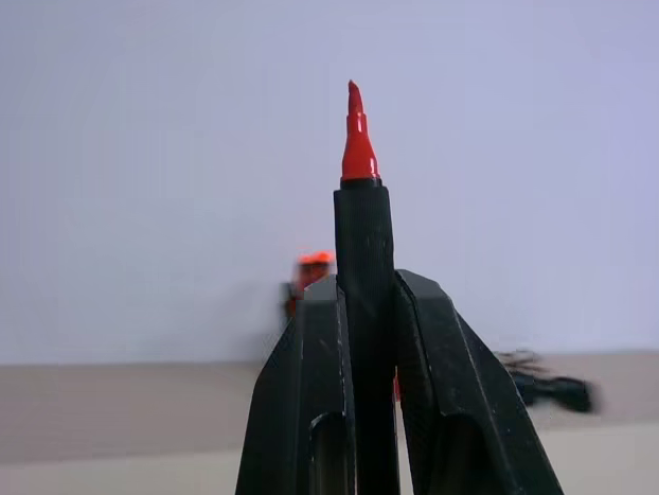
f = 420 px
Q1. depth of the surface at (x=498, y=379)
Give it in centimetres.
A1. I'd say 6.4 cm.

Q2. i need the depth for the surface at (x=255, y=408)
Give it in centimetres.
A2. It's roughly 6.3 cm from the lens.

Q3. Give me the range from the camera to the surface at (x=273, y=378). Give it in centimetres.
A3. The surface at (x=273, y=378) sits about 6.5 cm away.

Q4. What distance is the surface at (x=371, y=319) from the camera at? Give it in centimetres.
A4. It's 8.9 cm away.

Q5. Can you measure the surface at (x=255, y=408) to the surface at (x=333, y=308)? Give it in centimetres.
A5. approx 2.2 cm

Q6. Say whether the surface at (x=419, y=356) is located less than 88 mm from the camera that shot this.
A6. Yes

